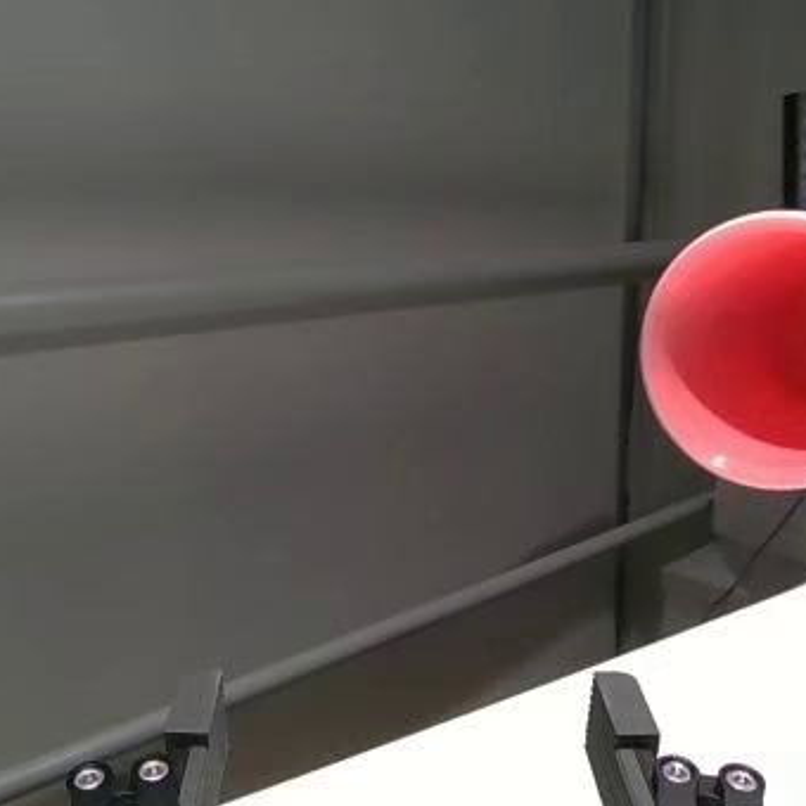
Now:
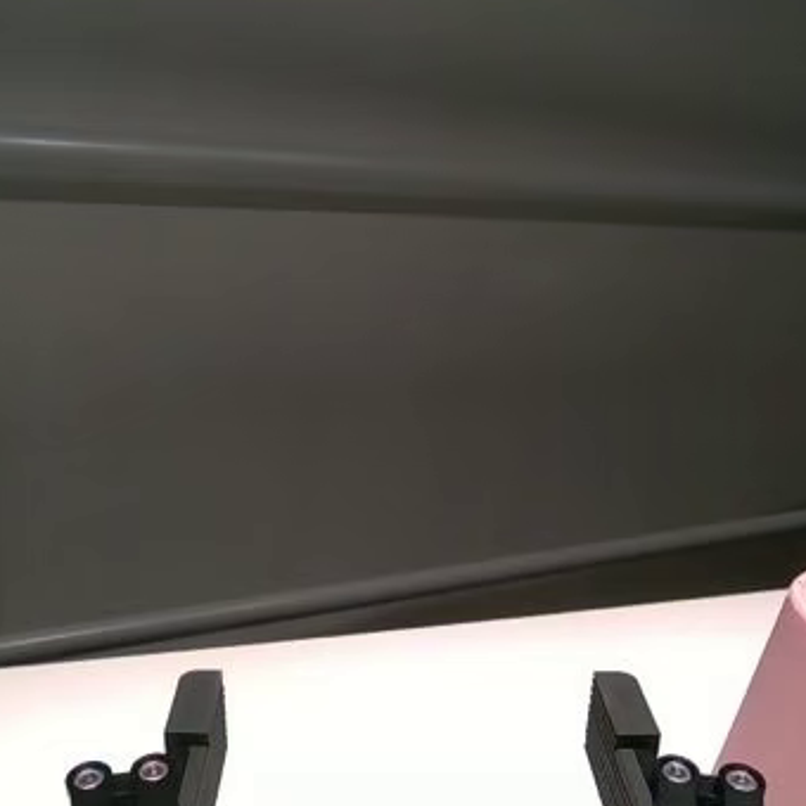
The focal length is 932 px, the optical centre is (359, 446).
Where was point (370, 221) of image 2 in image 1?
[116, 330]
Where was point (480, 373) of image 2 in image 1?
[251, 464]
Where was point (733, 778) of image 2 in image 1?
on the gripper
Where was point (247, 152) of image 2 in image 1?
out of view
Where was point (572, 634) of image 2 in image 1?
[370, 780]
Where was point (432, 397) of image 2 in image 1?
[206, 496]
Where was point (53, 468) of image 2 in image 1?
out of view
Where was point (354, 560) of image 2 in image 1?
[148, 676]
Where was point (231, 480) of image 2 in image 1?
[0, 621]
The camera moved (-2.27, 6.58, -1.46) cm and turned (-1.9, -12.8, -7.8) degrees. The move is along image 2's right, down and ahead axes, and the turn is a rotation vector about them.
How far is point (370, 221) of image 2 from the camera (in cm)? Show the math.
Match in image 1: (116, 330)
Lens distortion: small
Corrected for the turn = (116, 330) rotated by (1.9, 12.8, 7.8) degrees = (348, 285)
Shift in y = 285 − 221 = 64 px
Pixels from centre = 285 − 446 = -161 px
Depth = (focal length × move down − pixels from centre × move ahead) ÷ shift = (932 × 6.58 − (-161) × (-1.46)) ÷ 64 = (6132.56 − 235.06) ÷ 64 = 5897.5 ÷ 64 = 92.1 cm
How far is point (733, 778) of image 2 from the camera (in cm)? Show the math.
Match in image 1: it moves with the camera, so can't triangulate
Estimated depth ≈ 13.8 cm
